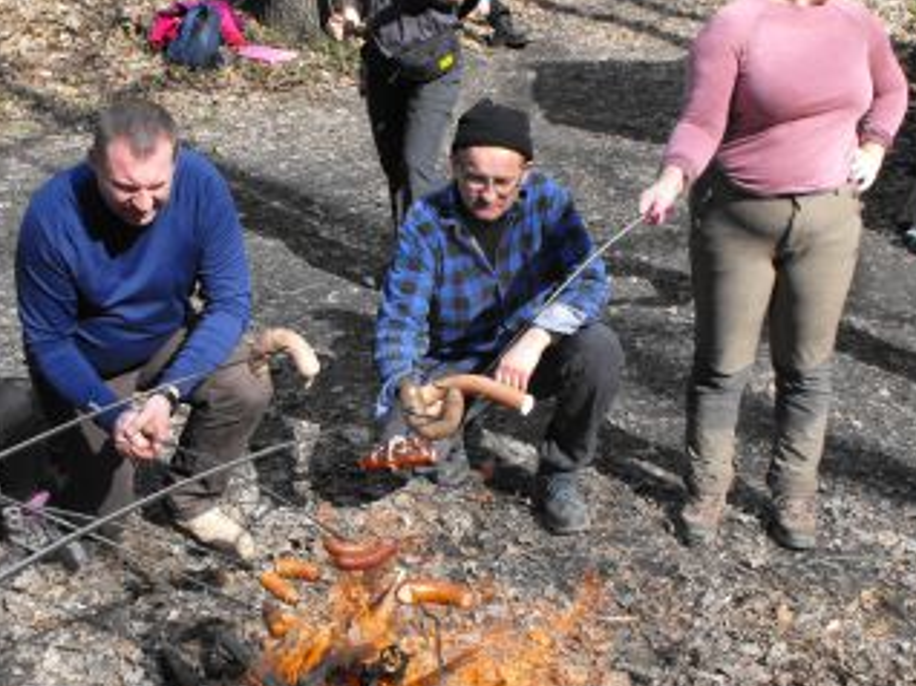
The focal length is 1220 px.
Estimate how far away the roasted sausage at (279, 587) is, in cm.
355.9
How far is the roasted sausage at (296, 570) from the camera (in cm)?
370.3
